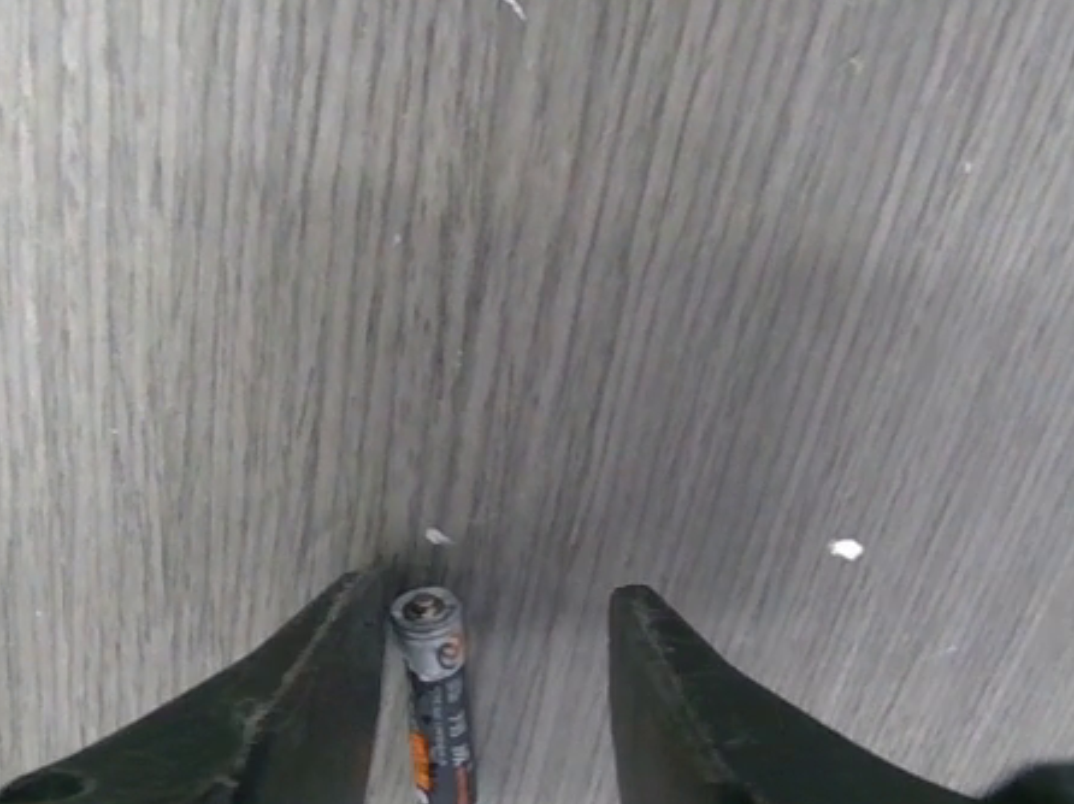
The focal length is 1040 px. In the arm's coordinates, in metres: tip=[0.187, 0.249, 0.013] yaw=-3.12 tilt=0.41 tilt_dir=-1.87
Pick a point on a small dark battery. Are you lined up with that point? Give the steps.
Small dark battery: pixel (425, 607)
Spot straight below the gripper: (487, 581)
Error right in the image ~ -0.009 m
Error up in the image ~ -0.003 m
Image right, in the arm's axes = (cos(yaw), sin(yaw)) = (cos(-3.12), sin(-3.12)) = (-1.000, -0.022)
Image up, in the arm's axes = (-sin(yaw), cos(yaw)) = (0.022, -1.000)
Move = error right * image right + error up * image up = -0.009 * (-1.000, -0.022) + (-0.003) * (0.022, -1.000) = (0.009, 0.003) m
Target = tip + move = (0.187, 0.249) + (0.009, 0.003) = (0.196, 0.252) m
Length of the move = sqrt(0.009**2 + 0.003**2) = 0.009 m
Lined up (within 0.02 m)? 0.009 < 0.02, so yes
